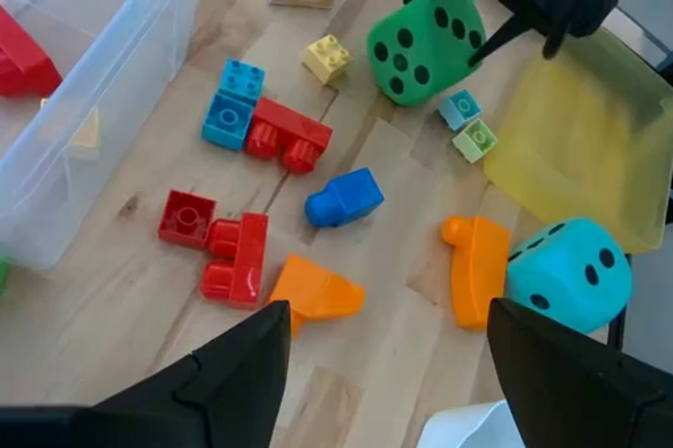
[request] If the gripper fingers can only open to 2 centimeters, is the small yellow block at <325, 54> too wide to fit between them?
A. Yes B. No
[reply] A.
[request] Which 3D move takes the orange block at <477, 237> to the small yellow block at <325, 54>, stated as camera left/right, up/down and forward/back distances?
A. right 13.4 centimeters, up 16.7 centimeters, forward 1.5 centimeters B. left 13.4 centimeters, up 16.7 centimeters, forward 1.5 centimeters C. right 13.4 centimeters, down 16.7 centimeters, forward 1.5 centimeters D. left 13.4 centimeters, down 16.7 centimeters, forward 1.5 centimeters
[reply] B.
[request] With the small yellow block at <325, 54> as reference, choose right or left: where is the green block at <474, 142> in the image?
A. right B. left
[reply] A.
